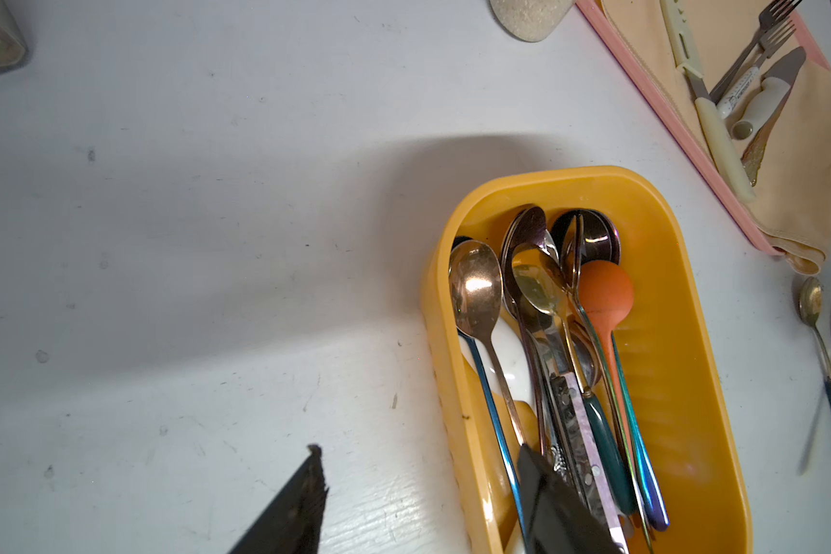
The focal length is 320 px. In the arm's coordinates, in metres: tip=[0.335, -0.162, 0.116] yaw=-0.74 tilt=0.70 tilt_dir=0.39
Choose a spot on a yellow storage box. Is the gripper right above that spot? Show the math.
Yellow storage box: pixel (672, 351)
Spot straight below the gripper: (363, 402)
Gap right in the image ≈ 0.189 m
Gap up in the image ≈ 0.026 m
Image right, in the arm's axes = (cos(yaw), sin(yaw)) = (cos(-0.74), sin(-0.74)) = (0.738, -0.674)
Image up, in the arm's axes = (-sin(yaw), cos(yaw)) = (0.674, 0.738)
Move = gap right × image right + gap up × image up = 0.189 × (0.738, -0.674) + 0.026 × (0.674, 0.738) = (0.157, -0.108) m
Target = tip + move = (0.335, -0.162) + (0.157, -0.108) = (0.492, -0.270) m
Distance to move = √(0.157² + (-0.108)²) = 0.191 m
Lined up (within 0.02 m)? 0.191 ≥ 0.02, so no
